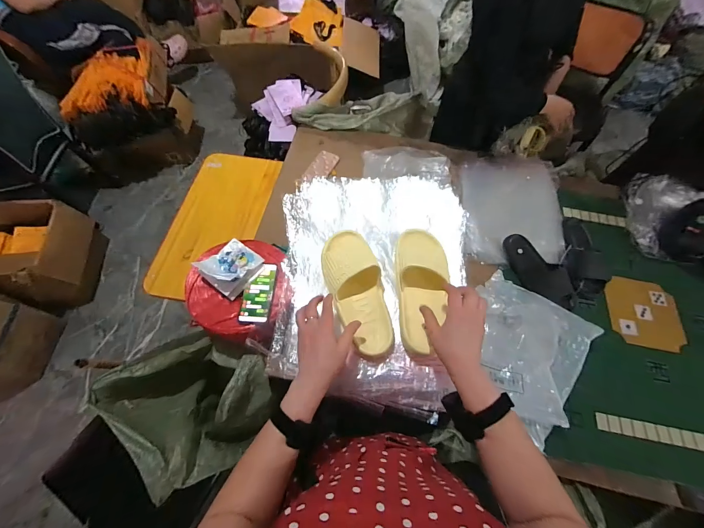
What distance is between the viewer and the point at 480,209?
1.112 m

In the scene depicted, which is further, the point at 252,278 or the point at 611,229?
the point at 611,229

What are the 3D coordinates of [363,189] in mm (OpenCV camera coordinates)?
(27, -172, 706)

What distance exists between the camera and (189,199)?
1.091 m

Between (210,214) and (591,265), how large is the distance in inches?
50.24

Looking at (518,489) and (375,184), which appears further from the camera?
(375,184)

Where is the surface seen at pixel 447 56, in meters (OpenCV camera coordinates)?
(0.635, -1.382, 2.030)

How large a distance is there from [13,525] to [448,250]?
6.859ft

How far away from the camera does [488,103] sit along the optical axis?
42.90 inches

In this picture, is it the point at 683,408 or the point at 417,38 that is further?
the point at 417,38

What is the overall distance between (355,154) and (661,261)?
119.5 centimetres

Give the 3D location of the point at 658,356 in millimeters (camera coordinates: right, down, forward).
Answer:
(1102, 332, 1096)

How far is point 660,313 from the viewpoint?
0.967 metres

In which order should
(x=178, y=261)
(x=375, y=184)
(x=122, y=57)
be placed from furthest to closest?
(x=122, y=57)
(x=178, y=261)
(x=375, y=184)

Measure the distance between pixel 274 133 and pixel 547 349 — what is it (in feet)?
4.599

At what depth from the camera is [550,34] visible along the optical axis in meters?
0.967

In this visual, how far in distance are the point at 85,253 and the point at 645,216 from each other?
255.6cm

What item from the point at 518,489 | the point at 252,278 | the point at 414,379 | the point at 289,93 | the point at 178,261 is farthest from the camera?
the point at 289,93

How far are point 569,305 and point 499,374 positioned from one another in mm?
337

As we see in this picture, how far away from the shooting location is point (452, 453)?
0.782 m

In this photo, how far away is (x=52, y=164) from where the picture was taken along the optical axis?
1.600m

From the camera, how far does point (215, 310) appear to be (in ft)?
2.513

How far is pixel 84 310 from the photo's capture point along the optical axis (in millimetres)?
1661
